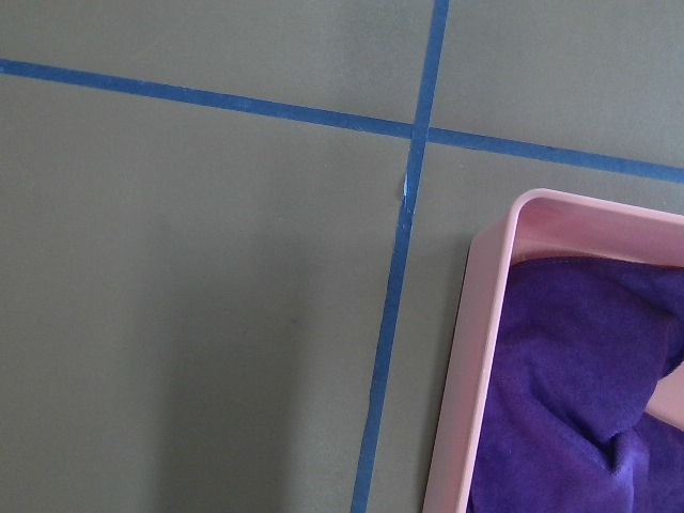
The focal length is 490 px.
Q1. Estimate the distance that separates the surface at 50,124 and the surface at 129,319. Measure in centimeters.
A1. 14.3 centimeters

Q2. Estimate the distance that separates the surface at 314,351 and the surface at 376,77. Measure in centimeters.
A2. 18.9 centimeters

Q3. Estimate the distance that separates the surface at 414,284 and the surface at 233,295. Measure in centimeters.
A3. 12.1 centimeters

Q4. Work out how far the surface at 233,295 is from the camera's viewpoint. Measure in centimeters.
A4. 33.1 centimeters

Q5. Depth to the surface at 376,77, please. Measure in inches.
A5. 13.2 inches

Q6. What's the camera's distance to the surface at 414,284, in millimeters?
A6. 331 millimeters

